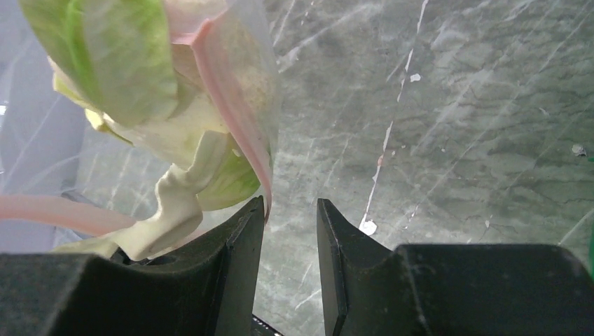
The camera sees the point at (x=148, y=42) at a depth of 0.10 metres.
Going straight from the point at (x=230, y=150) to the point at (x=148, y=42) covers 0.05 metres.
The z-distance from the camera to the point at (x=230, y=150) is 0.13 metres.
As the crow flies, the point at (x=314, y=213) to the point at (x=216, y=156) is 0.16 metres.
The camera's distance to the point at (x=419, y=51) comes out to 0.24 metres.
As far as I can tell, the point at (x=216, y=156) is 0.13 metres from the camera.
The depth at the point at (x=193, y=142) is 0.13 metres.
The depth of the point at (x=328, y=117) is 0.27 metres.
